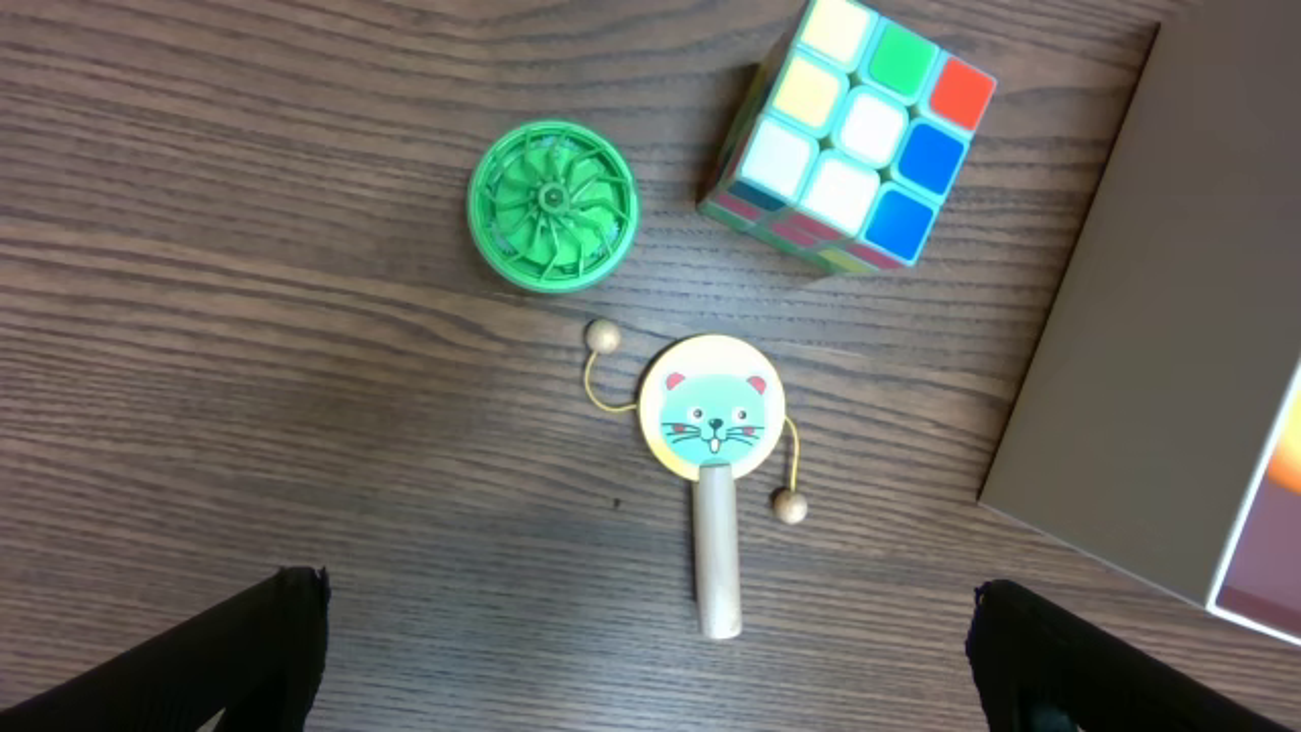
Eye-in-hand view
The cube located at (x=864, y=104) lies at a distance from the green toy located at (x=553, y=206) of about four inches.
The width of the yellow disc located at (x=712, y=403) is two inches.
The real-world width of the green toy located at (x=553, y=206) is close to two inches.
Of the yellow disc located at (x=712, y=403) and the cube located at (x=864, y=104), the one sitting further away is the yellow disc.
